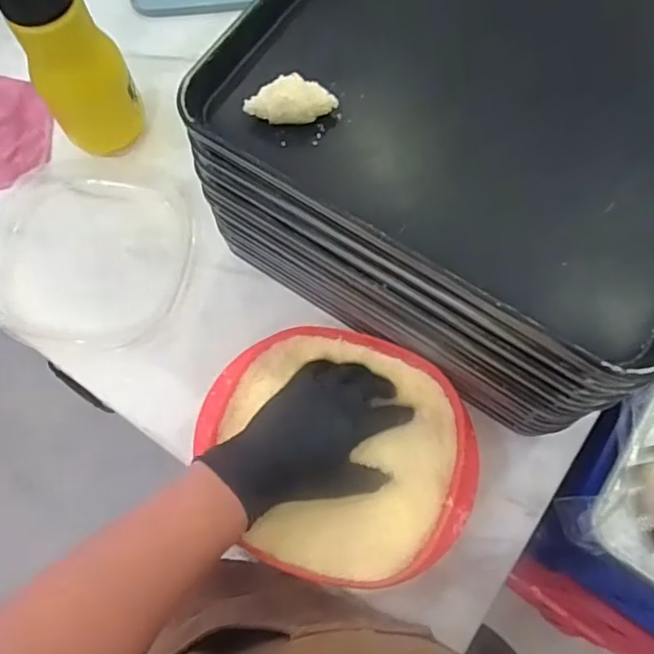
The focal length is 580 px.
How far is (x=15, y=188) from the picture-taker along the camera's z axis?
0.678 meters

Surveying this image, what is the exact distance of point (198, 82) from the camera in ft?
1.473

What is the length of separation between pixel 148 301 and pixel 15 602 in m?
0.359

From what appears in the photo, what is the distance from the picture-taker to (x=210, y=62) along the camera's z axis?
45.0 cm

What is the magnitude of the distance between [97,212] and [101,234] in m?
0.029

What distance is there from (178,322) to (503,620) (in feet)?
3.962

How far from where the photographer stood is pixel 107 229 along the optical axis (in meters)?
0.661

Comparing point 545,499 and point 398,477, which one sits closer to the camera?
point 398,477

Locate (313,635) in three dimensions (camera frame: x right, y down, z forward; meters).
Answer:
(-0.009, 0.221, 0.419)

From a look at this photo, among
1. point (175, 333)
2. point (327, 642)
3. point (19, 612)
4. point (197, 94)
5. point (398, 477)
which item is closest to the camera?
point (19, 612)

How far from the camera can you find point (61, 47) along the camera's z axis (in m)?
0.572

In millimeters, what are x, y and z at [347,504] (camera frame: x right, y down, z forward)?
(18, 152, 500)

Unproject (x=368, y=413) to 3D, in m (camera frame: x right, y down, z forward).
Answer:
(0.035, 0.074, 0.497)

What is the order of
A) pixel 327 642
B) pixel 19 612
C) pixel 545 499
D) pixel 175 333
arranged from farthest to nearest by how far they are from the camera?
pixel 175 333, pixel 545 499, pixel 327 642, pixel 19 612

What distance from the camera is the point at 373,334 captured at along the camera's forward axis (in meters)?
0.545

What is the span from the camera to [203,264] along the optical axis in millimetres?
657

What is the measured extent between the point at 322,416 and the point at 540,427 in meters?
0.196

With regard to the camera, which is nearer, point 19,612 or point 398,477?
point 19,612

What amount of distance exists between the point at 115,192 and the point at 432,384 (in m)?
0.425

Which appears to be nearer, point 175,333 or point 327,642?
point 327,642

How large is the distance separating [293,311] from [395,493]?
228mm

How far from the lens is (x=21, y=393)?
4.579 feet

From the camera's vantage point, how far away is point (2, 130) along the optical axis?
702 millimetres
